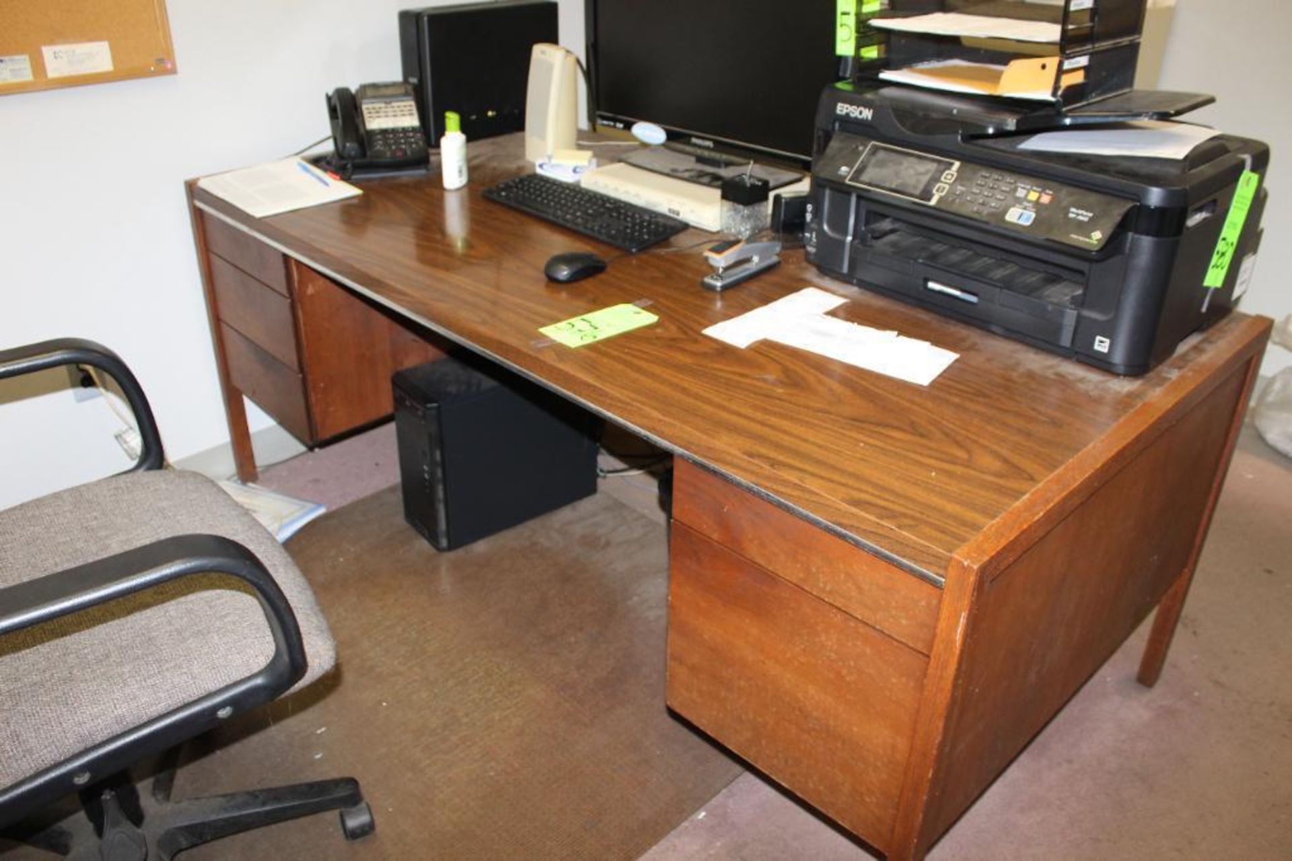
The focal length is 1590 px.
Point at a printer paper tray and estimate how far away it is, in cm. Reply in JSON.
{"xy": [970, 281], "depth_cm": 229.3}
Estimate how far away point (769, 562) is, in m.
2.065
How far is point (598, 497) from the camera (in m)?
3.316
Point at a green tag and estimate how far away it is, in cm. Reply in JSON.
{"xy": [598, 324], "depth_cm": 233.6}
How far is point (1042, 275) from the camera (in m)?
2.269
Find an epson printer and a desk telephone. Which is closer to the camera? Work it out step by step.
Epson printer: at (1031, 225), depth ≈ 217.2 cm
Desk telephone: at (376, 128), depth ≈ 298.1 cm
Compare the depths: 217.2 < 298.1
Closer to the camera: epson printer
